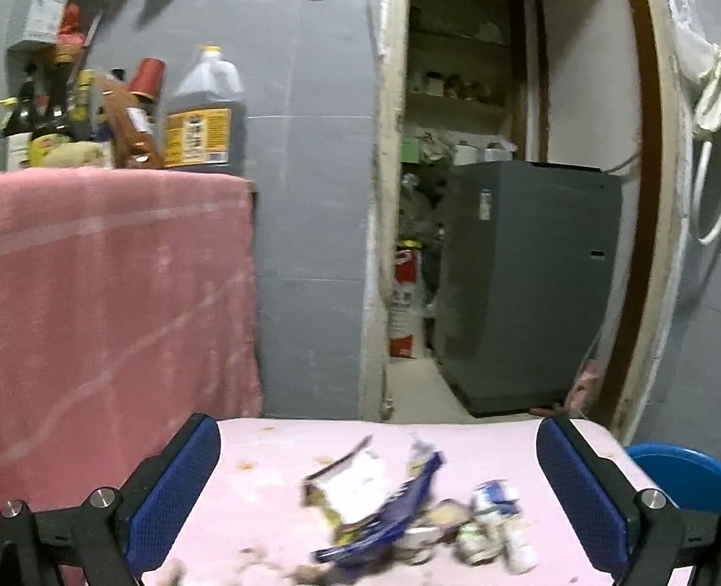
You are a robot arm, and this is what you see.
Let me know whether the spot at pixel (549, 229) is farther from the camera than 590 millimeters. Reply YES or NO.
YES
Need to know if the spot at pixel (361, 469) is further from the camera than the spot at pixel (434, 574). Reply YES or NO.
YES
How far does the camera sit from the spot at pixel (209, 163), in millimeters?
Roughly 545 millimeters.
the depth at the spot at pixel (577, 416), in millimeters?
Roughly 1082 millimeters from the viewpoint.
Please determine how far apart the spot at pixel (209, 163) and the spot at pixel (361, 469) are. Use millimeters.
I get 508 millimeters.
